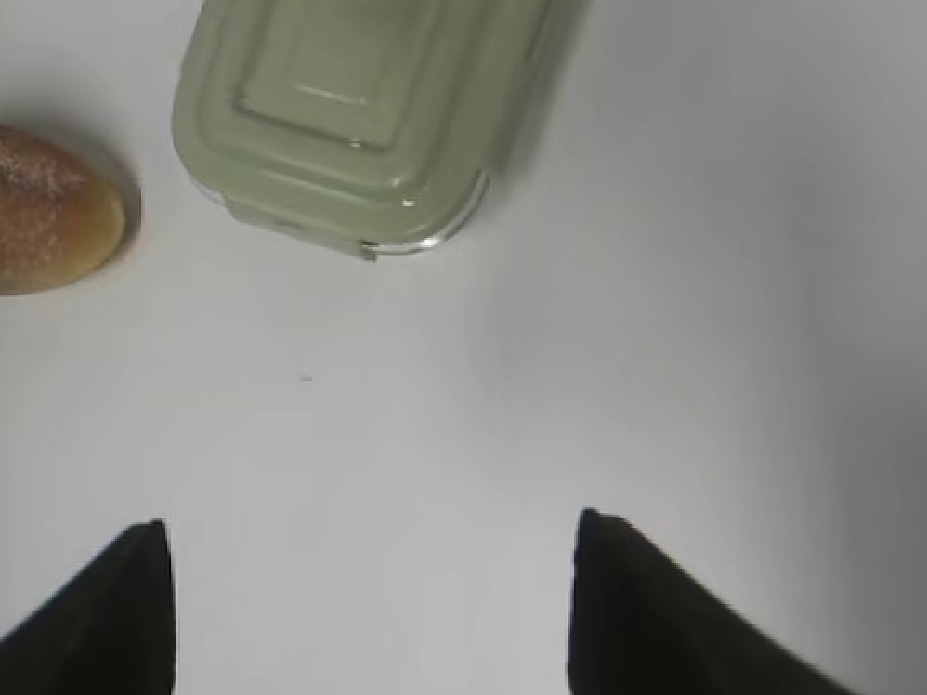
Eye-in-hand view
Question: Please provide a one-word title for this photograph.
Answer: Tabletop

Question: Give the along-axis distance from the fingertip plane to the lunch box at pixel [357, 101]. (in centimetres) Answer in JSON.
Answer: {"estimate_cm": 16.9}

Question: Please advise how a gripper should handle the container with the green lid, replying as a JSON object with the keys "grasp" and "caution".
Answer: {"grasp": "Reposition the camera so that the whole container is in view, then grip it firmly by opposite sides of its body if the jaws open wide enough.", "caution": "Keep the container level and avoid lifting it by the lid alone, as the lid may come off."}

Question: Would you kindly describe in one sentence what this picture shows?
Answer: The picture shows a pale surface with a green-lidded container at the top, a rounded brown and yellowish object partly visible at the left edge, and two dark gripper fingers at the bottom.

